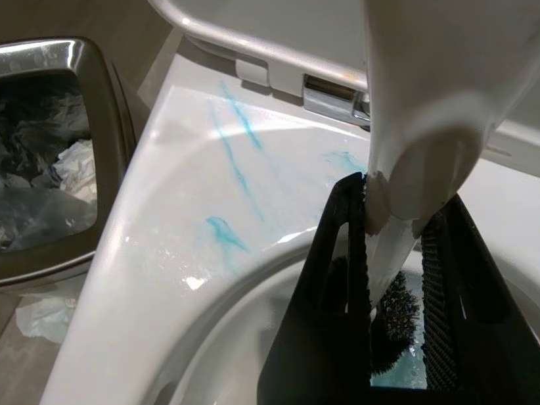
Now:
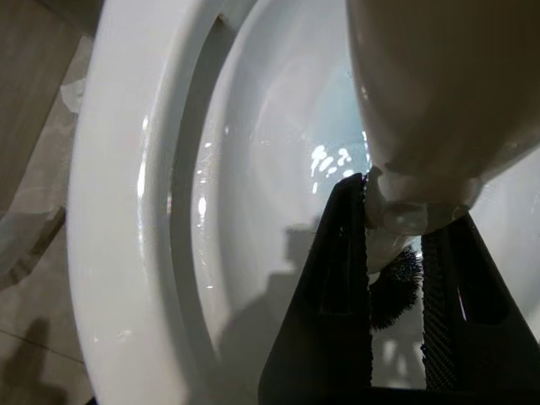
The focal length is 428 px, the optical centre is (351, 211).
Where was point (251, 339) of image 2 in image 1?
out of view
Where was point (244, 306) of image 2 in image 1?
out of view
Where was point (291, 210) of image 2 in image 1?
out of view
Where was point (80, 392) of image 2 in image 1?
out of view
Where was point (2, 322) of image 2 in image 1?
out of view
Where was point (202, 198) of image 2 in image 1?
out of view
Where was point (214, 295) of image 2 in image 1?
out of view
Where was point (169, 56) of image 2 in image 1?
out of view
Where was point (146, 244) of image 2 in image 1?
out of view
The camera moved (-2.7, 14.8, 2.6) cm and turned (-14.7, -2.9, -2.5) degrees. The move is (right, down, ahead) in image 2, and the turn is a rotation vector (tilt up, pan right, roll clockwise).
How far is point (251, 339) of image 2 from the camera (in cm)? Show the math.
In image 1: out of view, so can't triangulate
Depth by eye ≈ 29.6 cm
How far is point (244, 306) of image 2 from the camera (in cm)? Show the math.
In image 1: out of view, so can't triangulate
Depth by eye ≈ 30.0 cm
